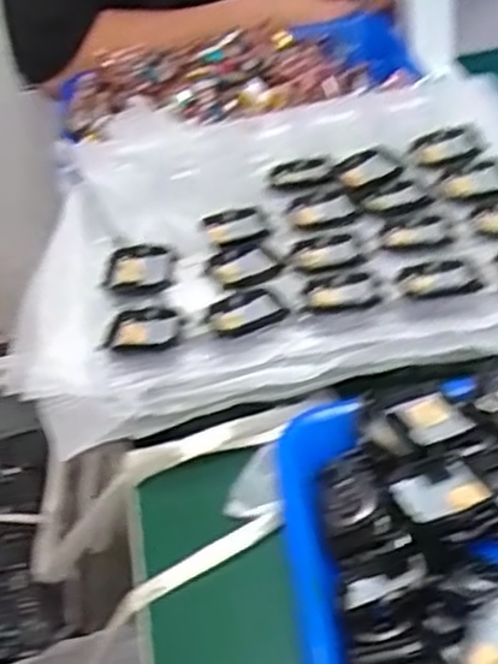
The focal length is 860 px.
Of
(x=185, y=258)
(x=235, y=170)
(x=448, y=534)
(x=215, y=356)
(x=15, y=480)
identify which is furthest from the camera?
(x=15, y=480)

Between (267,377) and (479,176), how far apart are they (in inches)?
8.17

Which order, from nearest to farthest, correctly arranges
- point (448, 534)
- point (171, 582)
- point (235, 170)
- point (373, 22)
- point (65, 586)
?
point (448, 534)
point (171, 582)
point (235, 170)
point (373, 22)
point (65, 586)

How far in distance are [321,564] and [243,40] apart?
554 mm

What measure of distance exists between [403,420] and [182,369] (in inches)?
5.08

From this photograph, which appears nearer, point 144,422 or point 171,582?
point 171,582

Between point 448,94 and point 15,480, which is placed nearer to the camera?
point 448,94

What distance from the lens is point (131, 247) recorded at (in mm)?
564

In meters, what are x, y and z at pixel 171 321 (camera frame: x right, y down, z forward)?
(-0.046, -0.006, 0.509)

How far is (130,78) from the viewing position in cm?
80.8

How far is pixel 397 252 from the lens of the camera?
0.530 metres

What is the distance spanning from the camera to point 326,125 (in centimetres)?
66.1

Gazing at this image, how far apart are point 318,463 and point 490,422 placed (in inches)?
3.59

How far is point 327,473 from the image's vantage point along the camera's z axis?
0.456 m

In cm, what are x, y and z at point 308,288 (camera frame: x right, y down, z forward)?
(3.5, -2.6, 51.5)

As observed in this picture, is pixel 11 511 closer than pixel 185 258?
No

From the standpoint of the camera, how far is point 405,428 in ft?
1.436

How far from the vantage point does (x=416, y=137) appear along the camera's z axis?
62.6 cm

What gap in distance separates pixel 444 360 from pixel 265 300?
109 millimetres

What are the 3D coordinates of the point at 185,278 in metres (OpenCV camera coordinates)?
(-0.039, -0.033, 0.536)

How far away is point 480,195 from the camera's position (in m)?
0.559

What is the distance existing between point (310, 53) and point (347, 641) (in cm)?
54.1

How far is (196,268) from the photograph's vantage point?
0.541m
